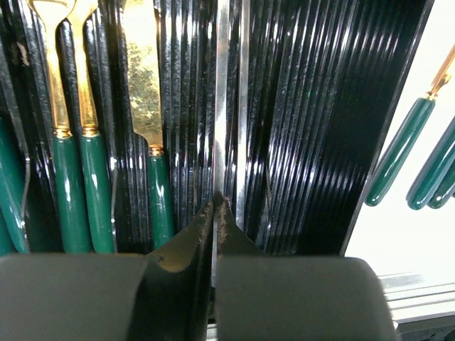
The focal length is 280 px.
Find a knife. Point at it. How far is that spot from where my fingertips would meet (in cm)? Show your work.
Where the fingertips would meet: at (216, 204), depth ≈ 14.9 cm
Knife: at (138, 19), depth ≈ 13.0 cm
Ahead = object depth − fingertip depth = 13.0 − 14.9 = -1.9 cm
Right of the fingertips ≈ -3.6 cm
Down from the fingertips ≈ -8.9 cm
Total distance = √(ahead² + right² + down²) = √((-1.9)² + (-3.6)² + (-8.9)²) = 9.8 cm
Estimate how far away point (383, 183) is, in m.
0.199
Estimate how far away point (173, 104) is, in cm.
15.1
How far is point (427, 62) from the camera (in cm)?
17.3
